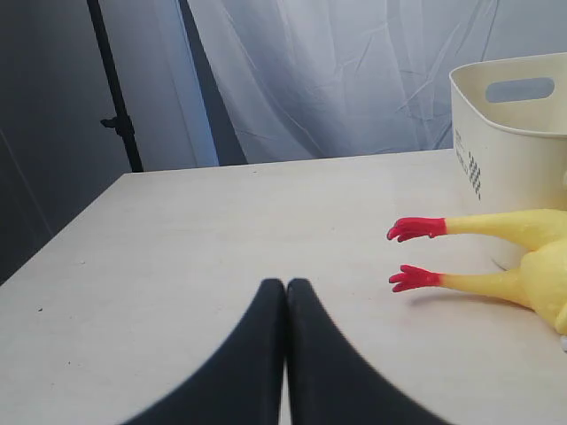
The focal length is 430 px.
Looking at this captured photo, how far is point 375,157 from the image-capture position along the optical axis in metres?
0.681

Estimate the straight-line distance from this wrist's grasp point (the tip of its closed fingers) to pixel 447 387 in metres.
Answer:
0.247

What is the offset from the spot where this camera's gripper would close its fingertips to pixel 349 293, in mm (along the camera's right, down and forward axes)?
(62, 63, 292)

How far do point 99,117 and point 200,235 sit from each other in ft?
2.635

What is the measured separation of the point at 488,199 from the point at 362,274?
13.5cm

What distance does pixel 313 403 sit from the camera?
64 mm

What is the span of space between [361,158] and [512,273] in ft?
1.154

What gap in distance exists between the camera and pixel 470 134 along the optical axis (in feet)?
1.329

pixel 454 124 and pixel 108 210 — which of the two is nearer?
pixel 454 124

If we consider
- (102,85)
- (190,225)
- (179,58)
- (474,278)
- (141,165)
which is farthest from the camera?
(102,85)

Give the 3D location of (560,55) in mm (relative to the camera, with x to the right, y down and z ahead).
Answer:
(316, -156, 501)

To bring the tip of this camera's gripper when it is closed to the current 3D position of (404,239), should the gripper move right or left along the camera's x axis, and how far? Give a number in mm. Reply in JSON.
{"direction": "right", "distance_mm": 98}

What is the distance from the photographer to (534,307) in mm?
332

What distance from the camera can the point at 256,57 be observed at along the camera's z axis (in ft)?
2.855

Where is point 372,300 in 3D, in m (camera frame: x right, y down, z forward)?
(0.082, 0.098, 0.399)

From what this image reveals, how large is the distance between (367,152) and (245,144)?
302 mm

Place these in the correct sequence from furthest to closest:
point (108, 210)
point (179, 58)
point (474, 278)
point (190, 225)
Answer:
point (179, 58), point (108, 210), point (190, 225), point (474, 278)

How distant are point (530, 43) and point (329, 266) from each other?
0.537 meters

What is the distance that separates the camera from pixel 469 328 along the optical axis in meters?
0.354

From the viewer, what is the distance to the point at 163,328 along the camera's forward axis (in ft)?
1.334

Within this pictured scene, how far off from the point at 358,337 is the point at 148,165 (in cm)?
99.4

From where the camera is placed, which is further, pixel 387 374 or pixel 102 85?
pixel 102 85

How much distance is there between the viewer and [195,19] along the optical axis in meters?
0.876

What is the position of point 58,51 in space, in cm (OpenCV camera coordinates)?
(-56.9, -35.9, 112.2)

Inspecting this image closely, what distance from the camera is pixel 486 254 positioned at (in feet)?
1.416

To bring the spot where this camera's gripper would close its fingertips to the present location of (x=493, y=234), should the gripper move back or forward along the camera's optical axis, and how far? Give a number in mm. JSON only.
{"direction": "forward", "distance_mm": 214}

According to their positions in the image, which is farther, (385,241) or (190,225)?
(190,225)
